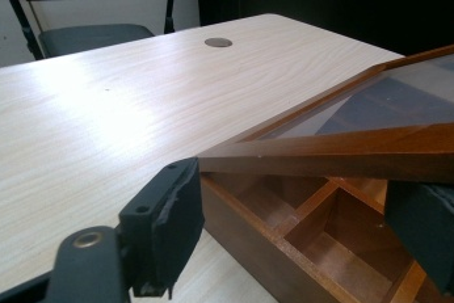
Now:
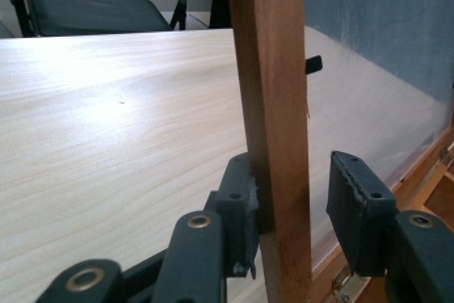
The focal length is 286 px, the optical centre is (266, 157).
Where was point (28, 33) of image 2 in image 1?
hidden
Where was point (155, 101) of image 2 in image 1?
[132, 86]
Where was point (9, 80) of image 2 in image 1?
[28, 88]
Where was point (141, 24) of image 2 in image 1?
hidden
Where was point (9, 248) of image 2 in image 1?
[38, 172]
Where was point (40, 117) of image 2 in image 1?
[50, 105]
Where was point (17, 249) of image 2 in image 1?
[43, 173]
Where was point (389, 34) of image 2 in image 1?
out of view
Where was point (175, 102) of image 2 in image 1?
[147, 84]
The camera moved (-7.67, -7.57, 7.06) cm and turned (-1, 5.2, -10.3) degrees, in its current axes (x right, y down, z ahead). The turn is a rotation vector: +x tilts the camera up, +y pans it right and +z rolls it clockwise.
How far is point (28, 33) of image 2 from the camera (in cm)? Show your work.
In image 1: hidden, so can't triangulate
Estimated depth ≈ 75.6 cm
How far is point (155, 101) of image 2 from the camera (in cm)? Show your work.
In image 1: (132, 86)
Lens distortion: small
Corrected for the turn = (132, 86) rotated by (1, -5.2, 10.3) degrees = (115, 51)
Parallax in y = 51 - 101 = -50 px
Pixels from centre = 51 - 157 = -106 px
Depth = (focal length × move down - pixels from centre × move ahead) / parallax = (286 × (-7.57) - (-106) × 7.06) / (-50) = (-2165.02 - (-748.36)) / (-50) = -1416.66 / (-50) = 28.3 cm
